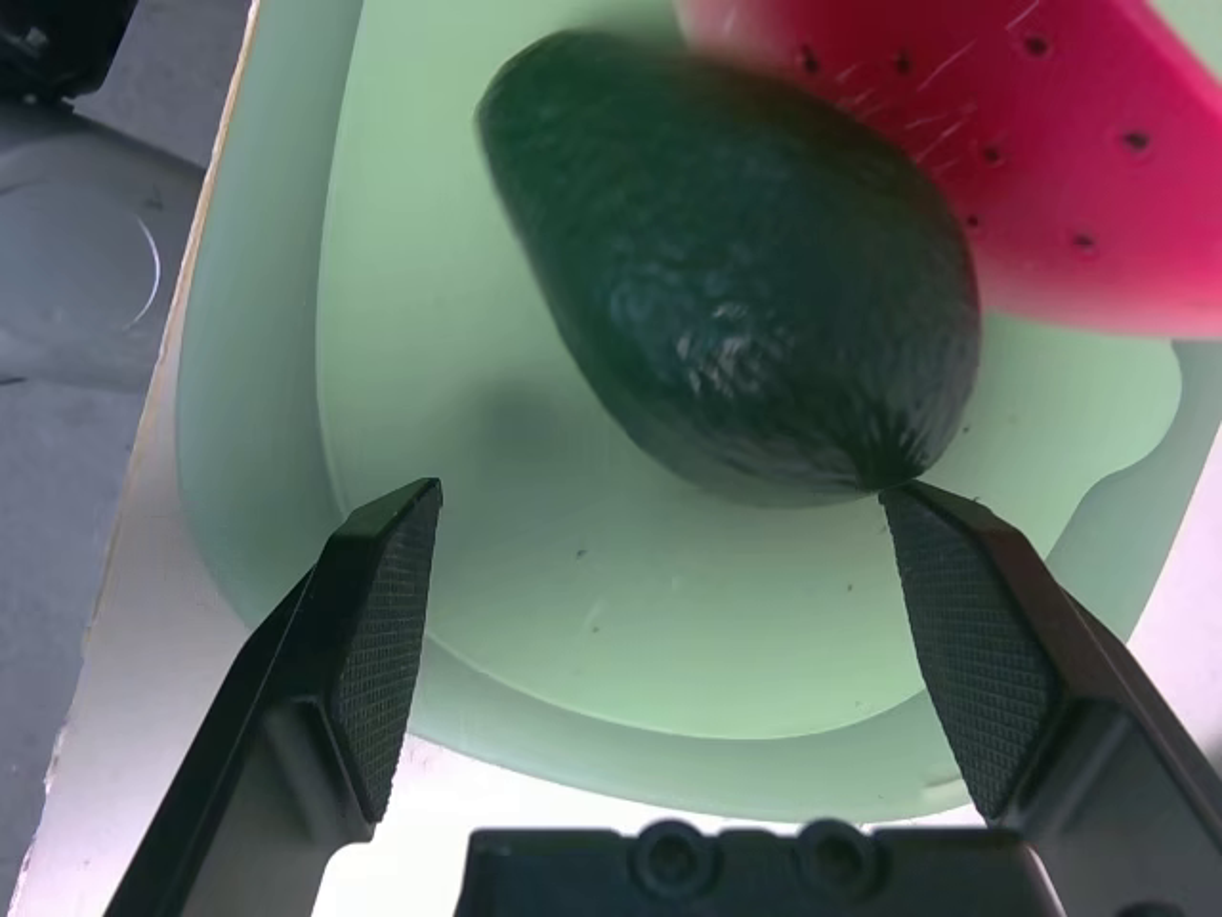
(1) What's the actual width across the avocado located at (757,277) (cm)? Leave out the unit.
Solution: 5.9
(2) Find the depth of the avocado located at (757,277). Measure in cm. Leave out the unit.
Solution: 10.3
